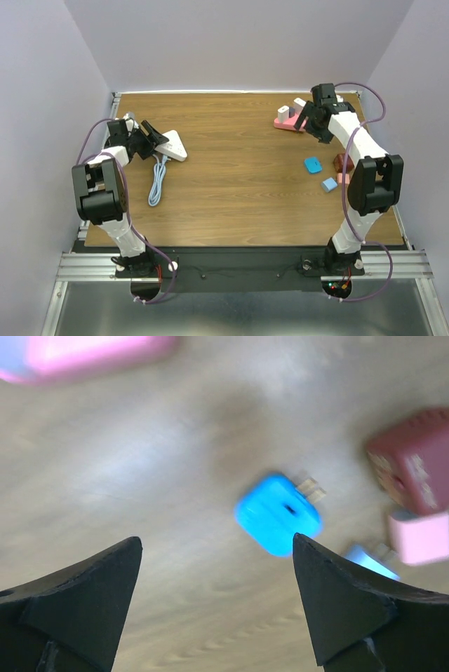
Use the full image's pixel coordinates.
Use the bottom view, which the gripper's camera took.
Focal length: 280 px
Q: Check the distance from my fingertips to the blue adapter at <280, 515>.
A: 4.2 in
